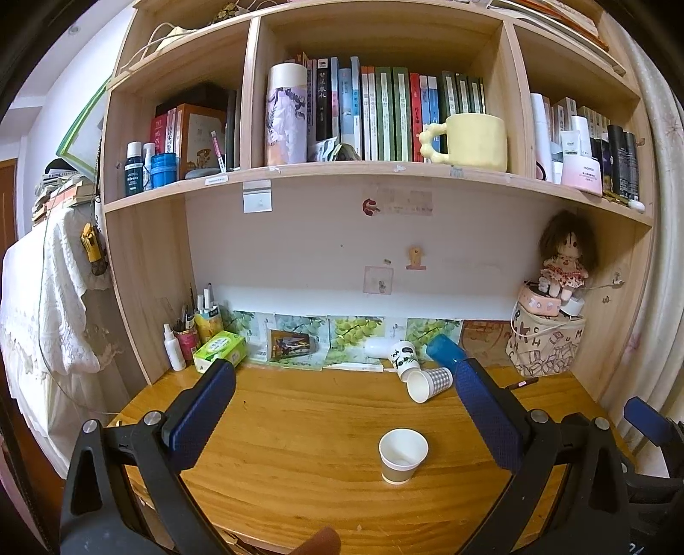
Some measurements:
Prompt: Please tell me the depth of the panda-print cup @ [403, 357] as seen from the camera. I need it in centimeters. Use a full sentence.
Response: The panda-print cup @ [403, 357] appears at a camera distance of 58.0 cm.

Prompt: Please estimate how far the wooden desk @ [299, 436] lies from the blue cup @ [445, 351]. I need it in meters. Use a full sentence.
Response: The vector from the wooden desk @ [299, 436] to the blue cup @ [445, 351] has a length of 0.396 m.

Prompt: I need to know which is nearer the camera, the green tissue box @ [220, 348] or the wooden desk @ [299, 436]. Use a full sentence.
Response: Out of the green tissue box @ [220, 348] and the wooden desk @ [299, 436], closest to the camera is the wooden desk.

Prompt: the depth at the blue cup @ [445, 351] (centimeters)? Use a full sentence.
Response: The distance between the lens and the blue cup @ [445, 351] is 60.5 cm.

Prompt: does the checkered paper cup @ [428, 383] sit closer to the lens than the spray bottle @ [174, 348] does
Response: Yep

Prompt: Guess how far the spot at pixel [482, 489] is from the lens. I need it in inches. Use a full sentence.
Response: In camera coordinates, the spot at pixel [482, 489] has a depth of 11.1 in.

